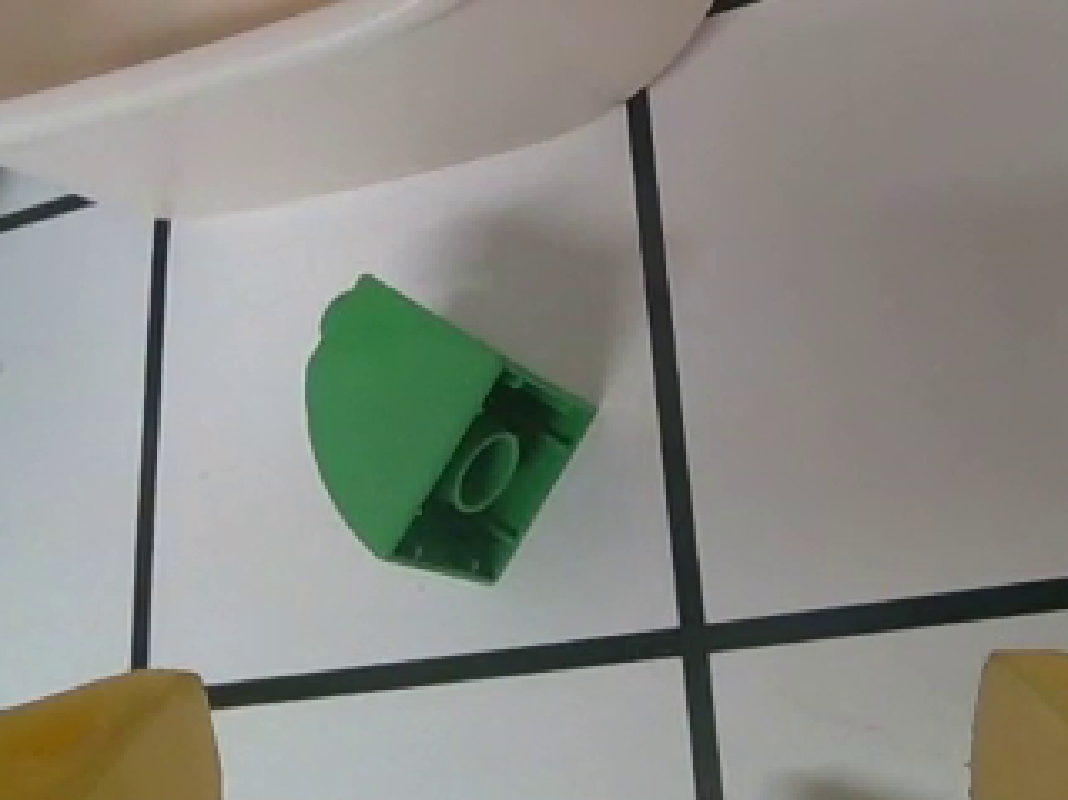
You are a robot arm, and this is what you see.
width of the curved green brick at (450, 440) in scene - 41 millimeters.
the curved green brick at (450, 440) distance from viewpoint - 177 millimeters.
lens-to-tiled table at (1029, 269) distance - 182 millimeters.
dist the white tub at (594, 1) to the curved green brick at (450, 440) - 64 millimeters.
